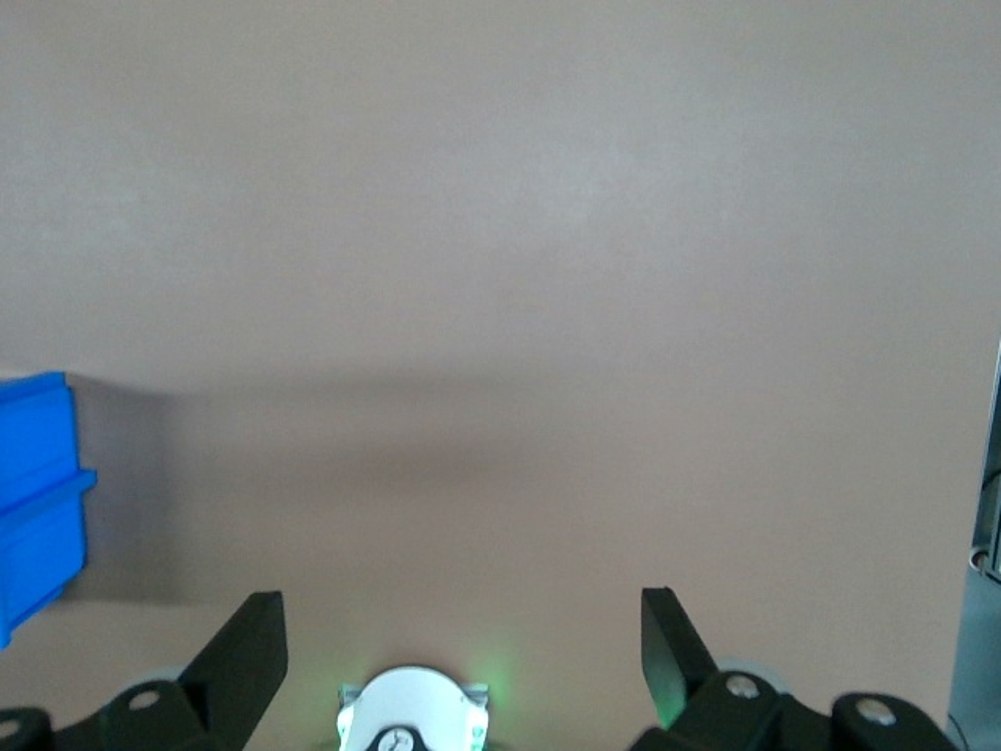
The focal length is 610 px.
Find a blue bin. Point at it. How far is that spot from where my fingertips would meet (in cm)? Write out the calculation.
Where the fingertips would meet: at (464, 598), depth ≈ 16.4 cm
Blue bin: at (43, 481), depth ≈ 63.7 cm
Ahead = object depth − fingertip depth = 63.7 − 16.4 = 47.3 cm
Right of the fingertips ≈ -48.0 cm
Down from the fingertips ≈ 5.0 cm
Distance = √(ahead² + right² + down²) = √(47.3² + (-48.0)² + 5.0²) = 67.6 cm
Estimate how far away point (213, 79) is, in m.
0.62
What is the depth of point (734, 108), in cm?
62.4
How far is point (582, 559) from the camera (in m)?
0.72
